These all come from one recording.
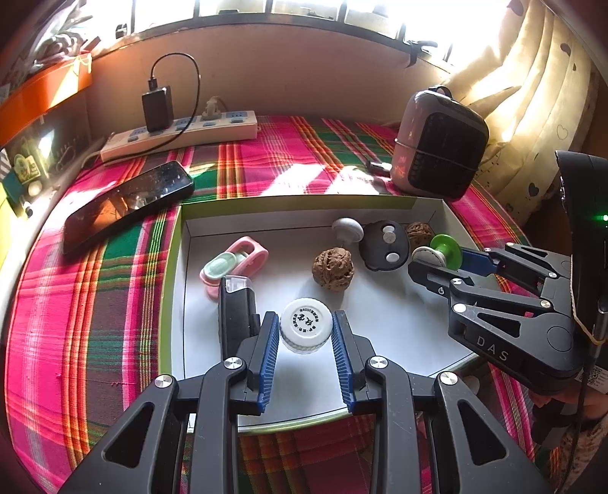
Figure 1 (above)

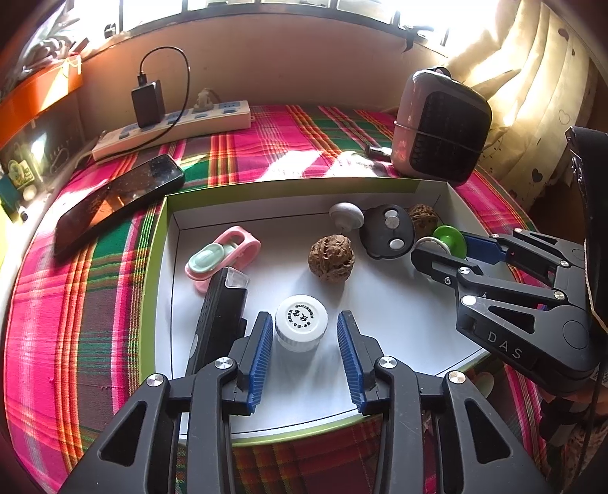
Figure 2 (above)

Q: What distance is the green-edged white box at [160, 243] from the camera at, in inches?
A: 4.8
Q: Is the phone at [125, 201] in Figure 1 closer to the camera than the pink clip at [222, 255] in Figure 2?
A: no
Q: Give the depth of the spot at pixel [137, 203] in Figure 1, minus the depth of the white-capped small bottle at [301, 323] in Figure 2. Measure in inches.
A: 2.7
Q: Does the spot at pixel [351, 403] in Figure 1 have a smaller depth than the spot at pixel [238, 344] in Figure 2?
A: yes
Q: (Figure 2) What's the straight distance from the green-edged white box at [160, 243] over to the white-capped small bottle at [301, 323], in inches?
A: 3.7
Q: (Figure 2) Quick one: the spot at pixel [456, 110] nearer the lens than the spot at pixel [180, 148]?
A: yes
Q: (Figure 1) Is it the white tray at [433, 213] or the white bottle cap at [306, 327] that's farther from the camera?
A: white tray
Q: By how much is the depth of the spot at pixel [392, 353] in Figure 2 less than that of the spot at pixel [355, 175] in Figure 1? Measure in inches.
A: 5.6
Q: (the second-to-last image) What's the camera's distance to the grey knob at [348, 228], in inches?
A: 6.8
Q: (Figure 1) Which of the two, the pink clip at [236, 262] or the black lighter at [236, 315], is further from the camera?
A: pink clip
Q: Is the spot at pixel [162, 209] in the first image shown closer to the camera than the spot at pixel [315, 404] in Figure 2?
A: no
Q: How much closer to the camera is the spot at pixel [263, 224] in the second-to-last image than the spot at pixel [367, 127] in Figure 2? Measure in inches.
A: 6.2
